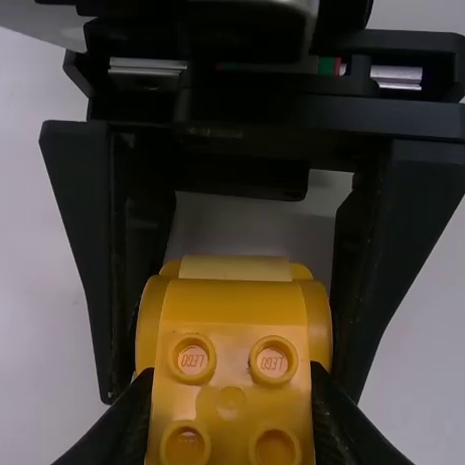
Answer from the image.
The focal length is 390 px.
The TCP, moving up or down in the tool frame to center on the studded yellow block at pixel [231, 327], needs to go 20mm up.
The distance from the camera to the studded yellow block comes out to 84mm.
